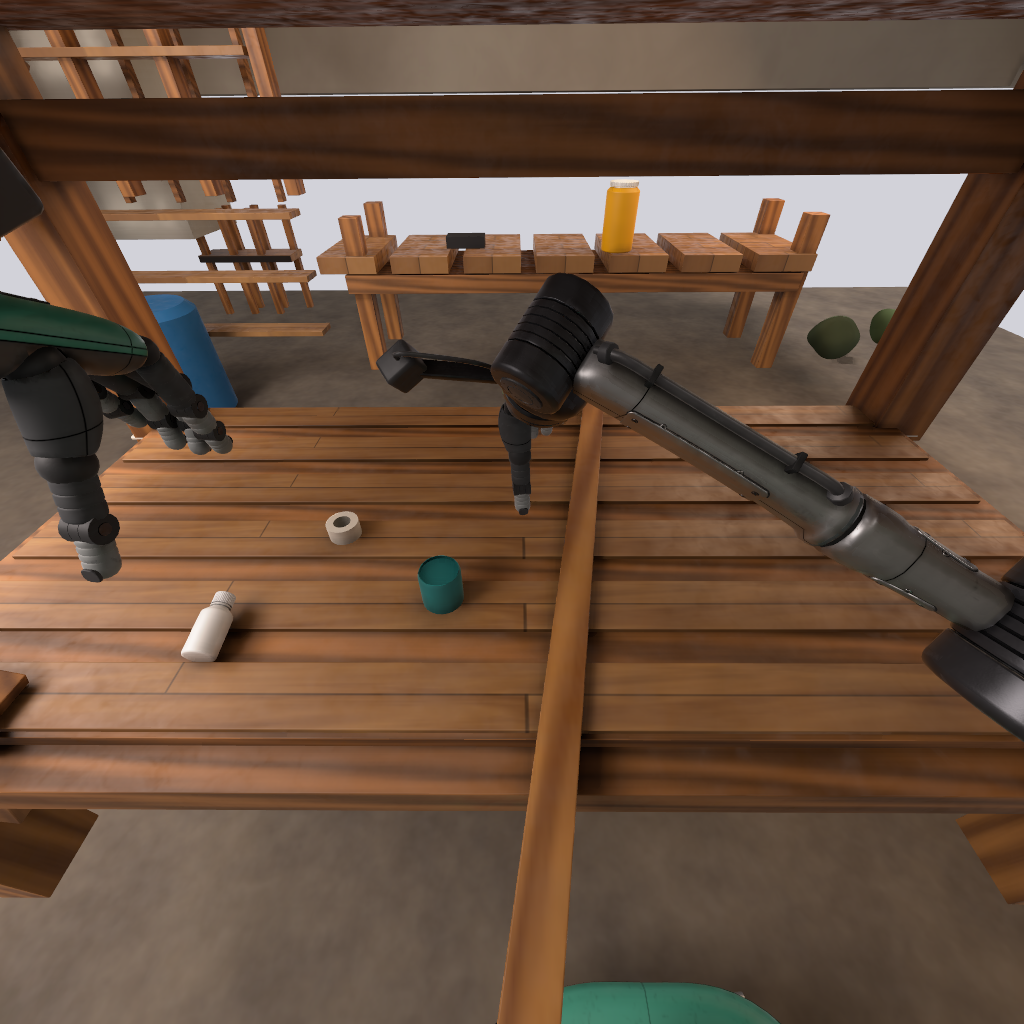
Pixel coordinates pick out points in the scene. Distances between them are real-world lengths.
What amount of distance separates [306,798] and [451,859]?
0.784 m

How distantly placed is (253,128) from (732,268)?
2003mm

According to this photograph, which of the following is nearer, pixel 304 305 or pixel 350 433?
pixel 350 433

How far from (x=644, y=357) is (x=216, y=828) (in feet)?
11.128

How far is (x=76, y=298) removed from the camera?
845 mm

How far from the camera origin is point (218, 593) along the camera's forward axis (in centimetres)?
62.0

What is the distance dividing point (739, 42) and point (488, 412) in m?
2.972

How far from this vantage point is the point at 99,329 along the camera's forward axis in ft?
0.722

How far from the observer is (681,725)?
20.41 inches

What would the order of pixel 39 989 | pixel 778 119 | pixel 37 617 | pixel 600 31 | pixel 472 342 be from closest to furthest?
pixel 37 617 < pixel 778 119 < pixel 39 989 < pixel 600 31 < pixel 472 342

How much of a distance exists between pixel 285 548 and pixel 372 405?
224.0 cm

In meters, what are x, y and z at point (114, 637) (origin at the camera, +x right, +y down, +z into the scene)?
(-0.548, 0.173, 0.621)

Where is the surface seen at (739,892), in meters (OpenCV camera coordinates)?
(0.524, 0.876, 1.036)

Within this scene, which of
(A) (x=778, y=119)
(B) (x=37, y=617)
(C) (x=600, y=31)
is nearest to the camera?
(B) (x=37, y=617)

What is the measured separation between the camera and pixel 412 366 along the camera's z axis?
298mm

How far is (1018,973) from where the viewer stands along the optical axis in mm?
936

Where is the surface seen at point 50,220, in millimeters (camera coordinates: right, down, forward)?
(-783, -494, 763)

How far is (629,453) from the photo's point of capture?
0.935 metres

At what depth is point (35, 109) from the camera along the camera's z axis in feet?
2.247

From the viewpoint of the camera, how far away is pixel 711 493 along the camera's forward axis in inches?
32.87

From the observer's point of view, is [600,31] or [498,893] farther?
[600,31]

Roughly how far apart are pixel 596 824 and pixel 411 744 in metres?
0.867

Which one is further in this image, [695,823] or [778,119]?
[695,823]
